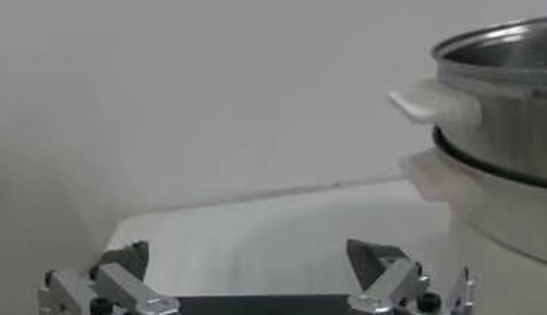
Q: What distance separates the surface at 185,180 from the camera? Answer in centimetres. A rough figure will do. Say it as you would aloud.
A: seventy-two centimetres
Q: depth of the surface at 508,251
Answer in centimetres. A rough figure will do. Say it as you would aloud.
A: thirty-six centimetres
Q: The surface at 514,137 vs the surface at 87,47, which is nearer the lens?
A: the surface at 514,137
